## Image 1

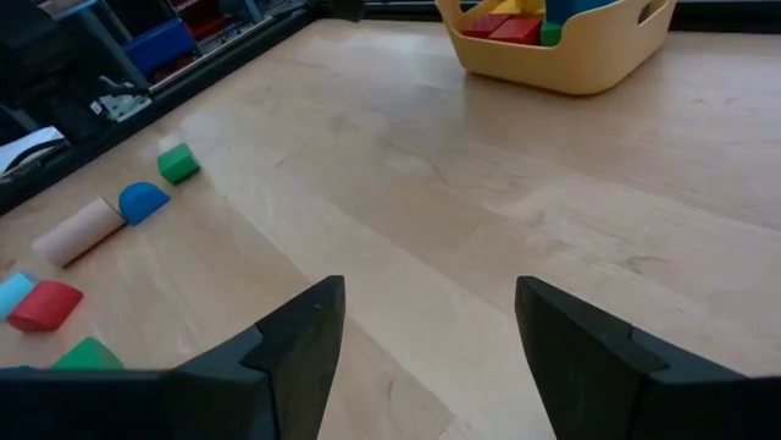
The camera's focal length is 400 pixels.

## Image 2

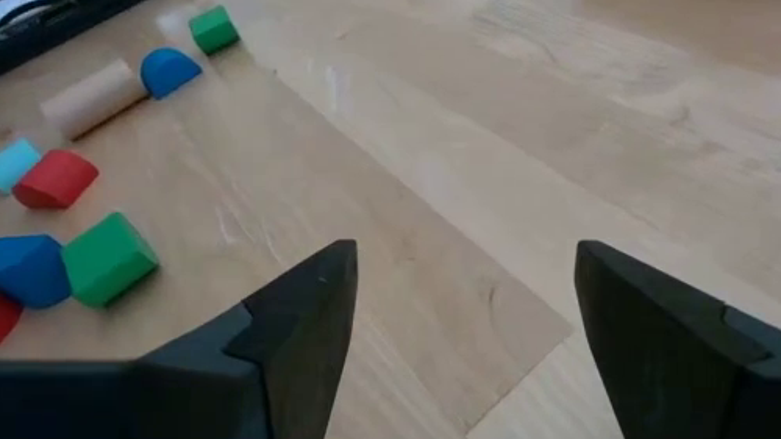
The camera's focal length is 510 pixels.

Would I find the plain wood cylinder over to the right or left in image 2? left
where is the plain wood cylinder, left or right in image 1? left
